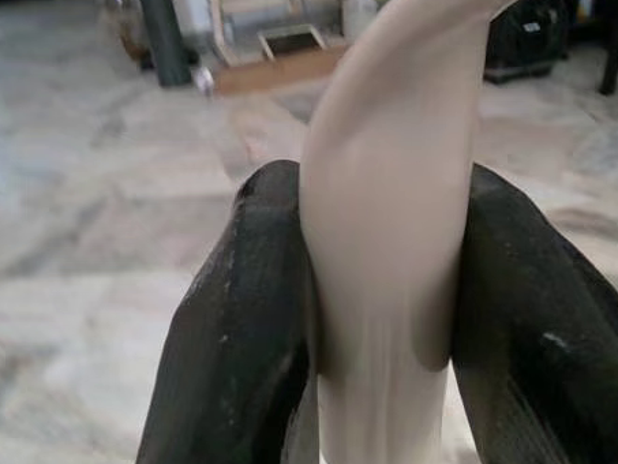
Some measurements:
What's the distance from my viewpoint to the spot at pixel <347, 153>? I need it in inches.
It's 2.5 inches away.
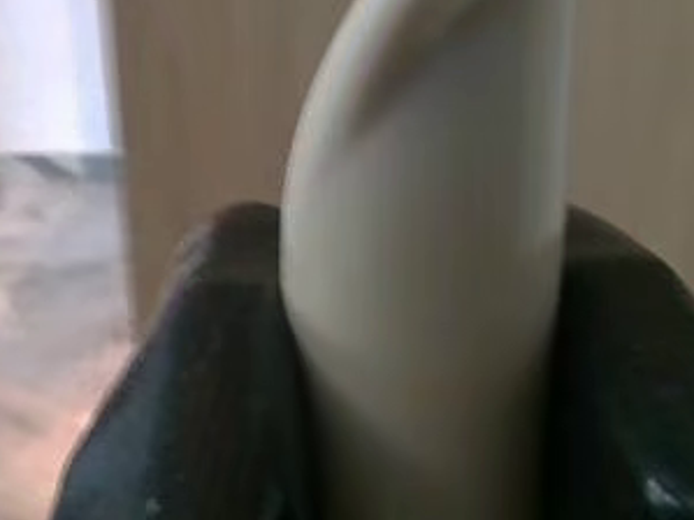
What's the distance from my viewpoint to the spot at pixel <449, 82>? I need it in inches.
It's 2.4 inches away.
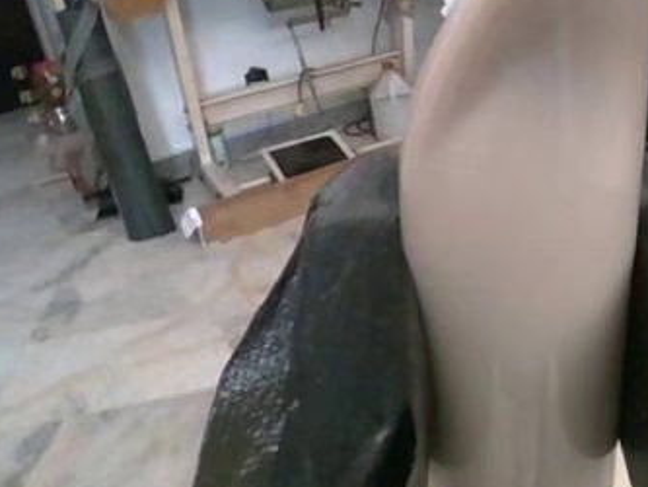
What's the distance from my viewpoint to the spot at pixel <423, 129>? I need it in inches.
It's 2.5 inches away.
